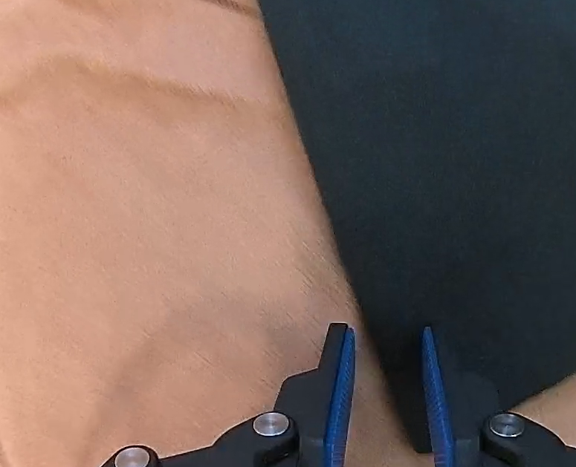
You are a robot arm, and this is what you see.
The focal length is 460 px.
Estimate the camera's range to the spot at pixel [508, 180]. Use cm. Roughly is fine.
13cm

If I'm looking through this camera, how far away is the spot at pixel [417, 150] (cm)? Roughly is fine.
14cm

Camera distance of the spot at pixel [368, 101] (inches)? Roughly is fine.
5in

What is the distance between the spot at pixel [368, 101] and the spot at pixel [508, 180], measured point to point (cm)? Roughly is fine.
5cm

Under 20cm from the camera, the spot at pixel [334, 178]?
yep

